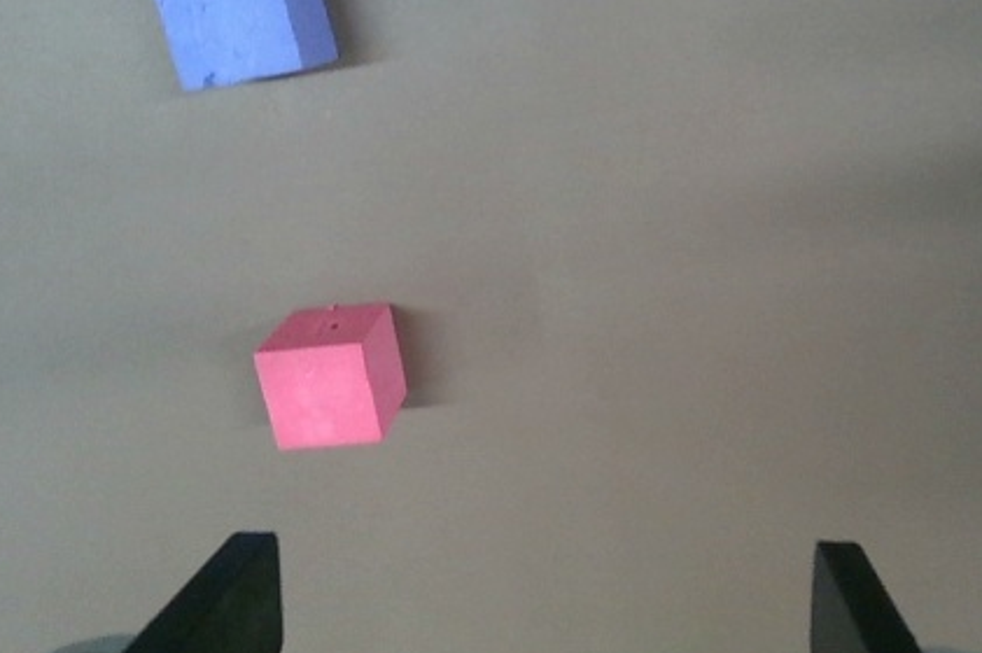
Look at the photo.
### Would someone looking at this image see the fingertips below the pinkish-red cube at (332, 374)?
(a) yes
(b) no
a

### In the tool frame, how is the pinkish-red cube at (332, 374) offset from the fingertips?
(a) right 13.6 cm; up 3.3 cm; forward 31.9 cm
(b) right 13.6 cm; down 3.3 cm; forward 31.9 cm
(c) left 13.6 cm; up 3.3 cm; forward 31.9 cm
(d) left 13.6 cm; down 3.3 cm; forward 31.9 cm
d

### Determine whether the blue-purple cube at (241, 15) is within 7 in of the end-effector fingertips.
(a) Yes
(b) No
b

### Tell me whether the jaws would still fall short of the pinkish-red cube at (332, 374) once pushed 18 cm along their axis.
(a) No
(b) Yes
b

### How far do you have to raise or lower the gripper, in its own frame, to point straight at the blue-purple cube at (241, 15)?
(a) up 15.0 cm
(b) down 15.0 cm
a

